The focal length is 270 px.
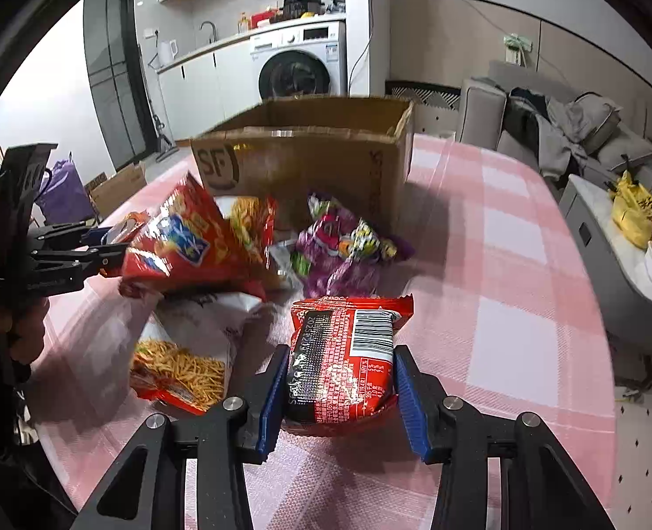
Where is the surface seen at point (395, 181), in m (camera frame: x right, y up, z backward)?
(0.055, 0.069, -0.208)

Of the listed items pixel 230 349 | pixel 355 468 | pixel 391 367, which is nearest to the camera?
pixel 391 367

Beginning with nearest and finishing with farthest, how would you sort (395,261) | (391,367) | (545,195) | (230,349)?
(391,367) → (230,349) → (395,261) → (545,195)

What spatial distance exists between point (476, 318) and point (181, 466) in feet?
0.732

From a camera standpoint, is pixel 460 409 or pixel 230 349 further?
pixel 230 349

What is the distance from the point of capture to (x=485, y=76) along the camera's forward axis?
56.04 inches

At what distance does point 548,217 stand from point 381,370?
390mm

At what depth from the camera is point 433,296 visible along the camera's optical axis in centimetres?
21.8

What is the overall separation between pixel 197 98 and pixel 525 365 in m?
2.891

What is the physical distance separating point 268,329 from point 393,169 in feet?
0.527

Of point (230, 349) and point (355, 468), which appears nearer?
point (355, 468)

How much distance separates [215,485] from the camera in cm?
4.2

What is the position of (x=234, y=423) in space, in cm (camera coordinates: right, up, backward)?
(-2.8, -4.6, -6.6)

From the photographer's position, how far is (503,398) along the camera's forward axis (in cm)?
14.6

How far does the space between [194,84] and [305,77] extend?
122.8cm

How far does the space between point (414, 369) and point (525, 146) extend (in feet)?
5.113

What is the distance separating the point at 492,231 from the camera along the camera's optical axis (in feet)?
0.915

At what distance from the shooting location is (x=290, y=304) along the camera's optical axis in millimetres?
224

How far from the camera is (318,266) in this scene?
200 mm

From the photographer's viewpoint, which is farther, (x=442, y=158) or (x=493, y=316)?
(x=442, y=158)

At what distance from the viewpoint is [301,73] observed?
61.05 inches

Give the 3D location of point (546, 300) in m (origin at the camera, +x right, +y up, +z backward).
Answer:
(0.218, -0.031, -0.200)

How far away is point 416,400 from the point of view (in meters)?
0.074
